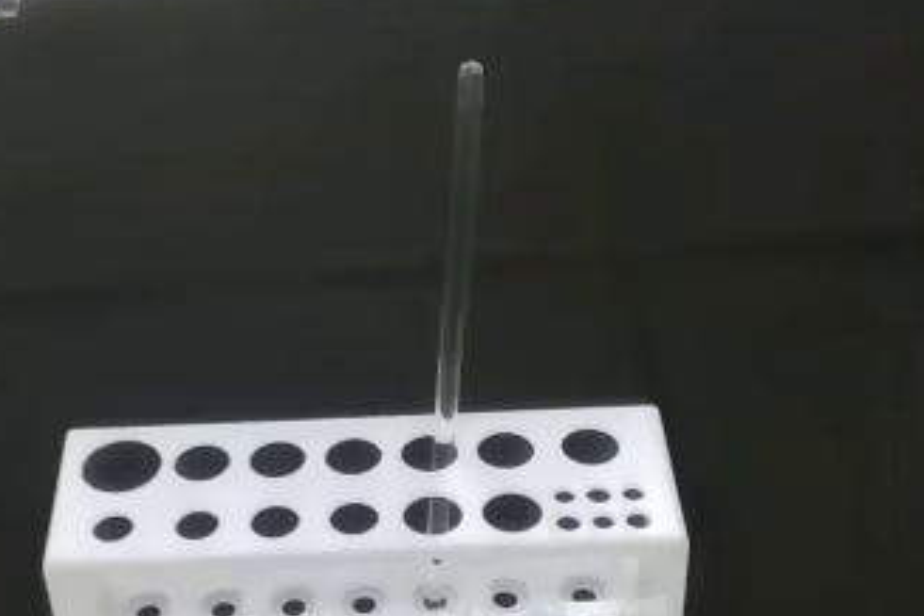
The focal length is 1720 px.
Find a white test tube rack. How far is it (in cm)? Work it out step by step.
Position in the image: (374, 594)
Endpoints: (50, 603), (685, 582)
Apparent size = sqrt((685 - 50)^2 + (603 - 582)^2) = 635 px
True size: about 22.8 cm
Distance from the camera = focal length * true size / apparent size = 1720 * 22.8 / 635 = 61.8 cm
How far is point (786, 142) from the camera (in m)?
0.953
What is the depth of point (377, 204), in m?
0.926
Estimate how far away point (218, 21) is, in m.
1.098
